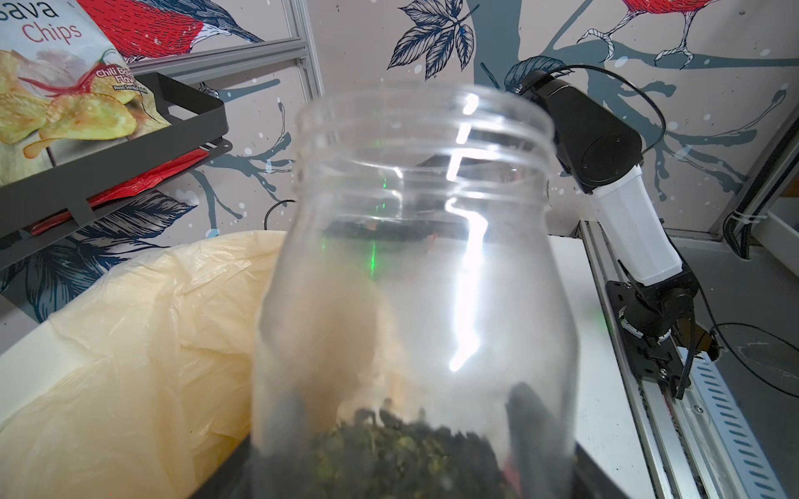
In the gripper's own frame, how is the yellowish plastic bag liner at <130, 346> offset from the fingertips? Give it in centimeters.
left 23.0 centimeters, down 9.4 centimeters, forward 11.6 centimeters

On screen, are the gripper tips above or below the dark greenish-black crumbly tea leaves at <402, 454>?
above

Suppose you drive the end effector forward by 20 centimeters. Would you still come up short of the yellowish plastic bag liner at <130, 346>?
no

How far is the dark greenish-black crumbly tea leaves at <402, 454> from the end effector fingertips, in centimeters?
2.8 centimeters

